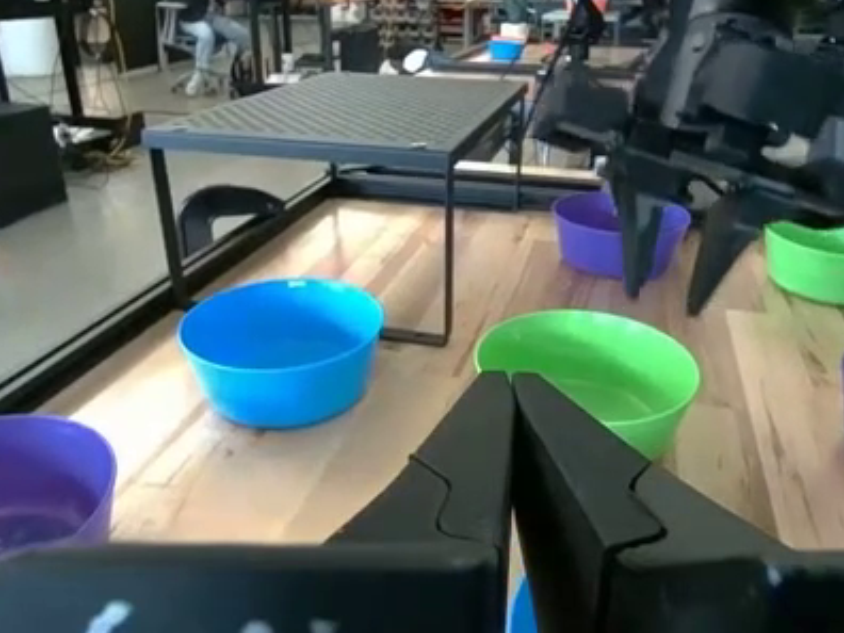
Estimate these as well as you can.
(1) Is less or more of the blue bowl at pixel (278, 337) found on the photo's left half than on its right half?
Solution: more
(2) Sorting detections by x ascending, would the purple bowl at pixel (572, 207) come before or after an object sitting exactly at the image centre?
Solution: after
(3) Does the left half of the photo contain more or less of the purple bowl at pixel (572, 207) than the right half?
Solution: less
